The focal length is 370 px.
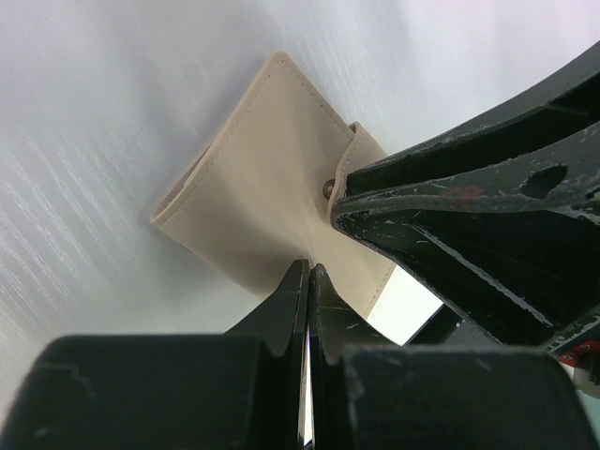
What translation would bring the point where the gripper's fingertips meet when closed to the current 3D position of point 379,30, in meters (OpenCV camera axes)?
(0.034, -0.110, 0.021)

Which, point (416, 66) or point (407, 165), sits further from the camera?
point (416, 66)

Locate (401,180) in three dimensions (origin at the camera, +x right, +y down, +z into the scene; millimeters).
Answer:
(35, -16, 132)

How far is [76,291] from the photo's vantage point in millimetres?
118

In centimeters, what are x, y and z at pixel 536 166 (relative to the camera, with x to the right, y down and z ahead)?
(5.2, -1.3, 8.2)

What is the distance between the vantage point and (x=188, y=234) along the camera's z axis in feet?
0.405

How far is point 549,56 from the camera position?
0.255 meters

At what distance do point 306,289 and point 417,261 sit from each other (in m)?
0.043

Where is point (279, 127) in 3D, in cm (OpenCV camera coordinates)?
(-0.9, -3.5, 13.1)

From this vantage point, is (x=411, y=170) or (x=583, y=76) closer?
(x=583, y=76)

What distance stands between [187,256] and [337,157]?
7.0 centimetres

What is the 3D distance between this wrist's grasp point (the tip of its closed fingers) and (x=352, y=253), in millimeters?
24

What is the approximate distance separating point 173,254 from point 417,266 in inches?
3.46

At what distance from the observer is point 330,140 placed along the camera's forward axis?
5.74 inches

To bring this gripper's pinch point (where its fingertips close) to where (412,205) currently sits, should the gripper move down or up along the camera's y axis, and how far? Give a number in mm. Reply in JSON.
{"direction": "up", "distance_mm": 25}

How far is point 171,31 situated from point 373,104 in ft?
0.308

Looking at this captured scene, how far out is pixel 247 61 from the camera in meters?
0.138

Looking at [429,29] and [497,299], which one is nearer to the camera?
[497,299]

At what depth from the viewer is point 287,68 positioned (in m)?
0.128

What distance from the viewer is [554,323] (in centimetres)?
9.7

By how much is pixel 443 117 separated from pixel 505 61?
0.226 feet

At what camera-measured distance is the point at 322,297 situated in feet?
0.339

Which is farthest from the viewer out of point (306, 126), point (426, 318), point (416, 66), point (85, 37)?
point (426, 318)

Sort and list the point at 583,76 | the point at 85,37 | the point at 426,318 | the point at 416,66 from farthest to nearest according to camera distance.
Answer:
the point at 426,318 > the point at 416,66 > the point at 85,37 > the point at 583,76

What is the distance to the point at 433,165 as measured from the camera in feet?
0.399

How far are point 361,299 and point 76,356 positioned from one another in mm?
144

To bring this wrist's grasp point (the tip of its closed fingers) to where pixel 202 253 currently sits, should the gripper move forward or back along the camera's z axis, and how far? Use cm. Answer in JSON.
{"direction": "back", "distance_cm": 2.1}
